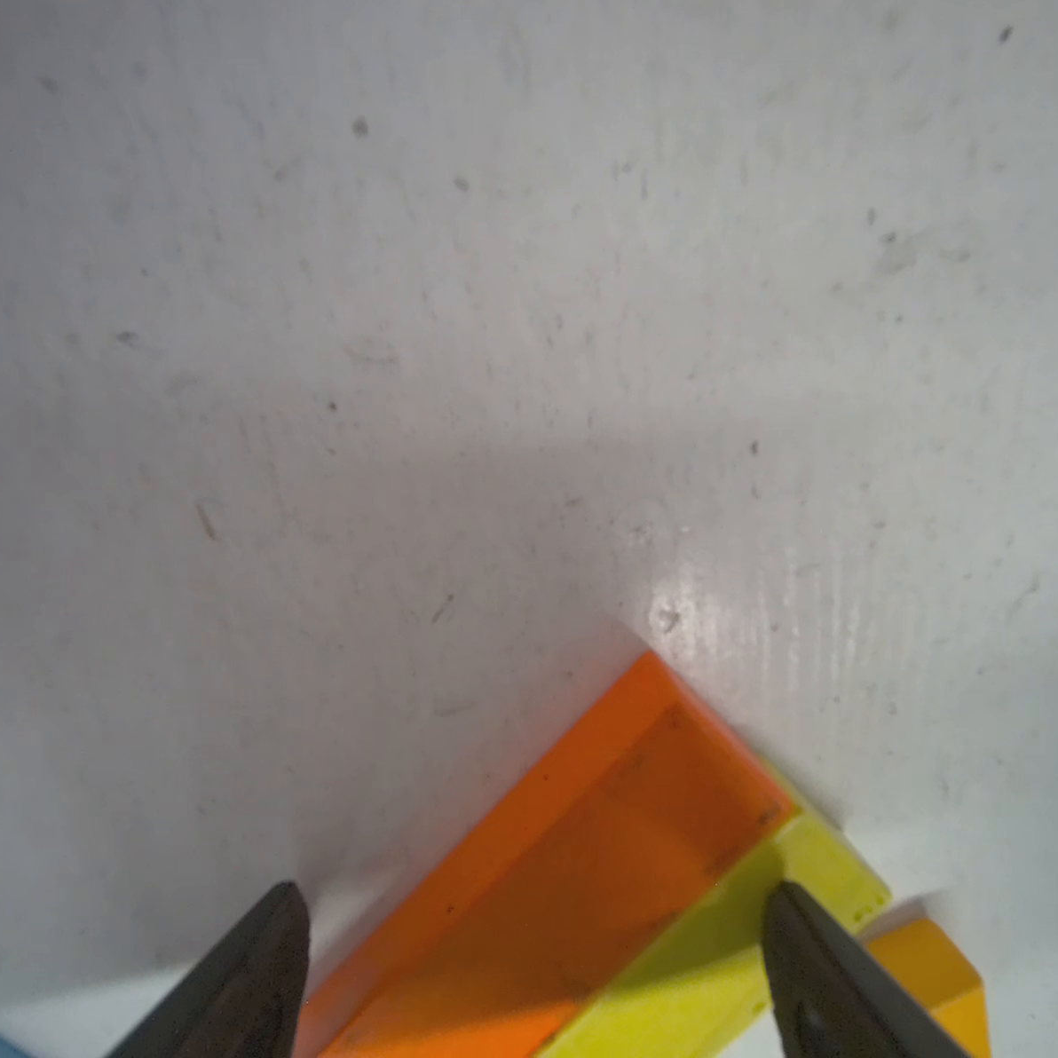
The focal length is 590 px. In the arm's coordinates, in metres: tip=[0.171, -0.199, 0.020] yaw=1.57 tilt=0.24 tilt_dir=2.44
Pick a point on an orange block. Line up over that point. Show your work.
Orange block: pixel (649, 797)
Going straight down, the gripper lands at: (504, 896)
Offset right in the image ≈ 0.021 m
Offset up in the image ≈ 0.019 m
Image right, in the arm's axes = (cos(yaw), sin(yaw)) = (cos(1.57), sin(1.57)) = (0.001, 1.000)
Image up, in the arm's axes = (-sin(yaw), cos(yaw)) = (-1.000, 0.001)
Move = offset right * image right + offset up * image up = 0.021 * (0.001, 1.000) + 0.019 * (-1.000, 0.001) = (-0.019, 0.021) m
Target = tip + move = (0.171, -0.199) + (-0.019, 0.021) = (0.152, -0.178) m
Length of the move = sqrt((-0.019)^2 + 0.021^2) = 0.028 m
Lined up to begin with (within 0.02 m)? 0.028 >= 0.02, so no
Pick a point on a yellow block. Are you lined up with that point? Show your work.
Yellow block: pixel (690, 993)
Going straight down, the gripper lands at: (504, 896)
Offset right in the image ≈ 0.029 m
Offset up in the image ≈ -0.015 m
Image right, in the arm's axes = (cos(yaw), sin(yaw)) = (cos(1.57), sin(1.57)) = (0.001, 1.000)
Image up, in the arm's axes = (-sin(yaw), cos(yaw)) = (-1.000, 0.001)
Move = offset right * image right + offset up * image up = 0.029 * (0.001, 1.000) + (-0.015) * (-1.000, 0.001) = (0.015, 0.029) m
Target = tip + move = (0.171, -0.199) + (0.015, 0.029) = (0.186, -0.170) m
Length of the move = sqrt(0.015^2 + 0.029^2) = 0.033 m
Lined up (within 0.02 m)? 0.033 >= 0.02, so no
